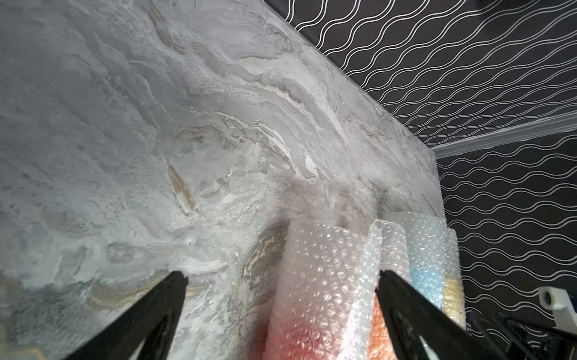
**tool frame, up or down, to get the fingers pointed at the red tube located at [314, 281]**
It's down in the gripper's frame.

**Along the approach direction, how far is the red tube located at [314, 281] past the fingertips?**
Still 6 centimeters.

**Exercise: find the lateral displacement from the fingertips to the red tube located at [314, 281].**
3 centimeters right or so.

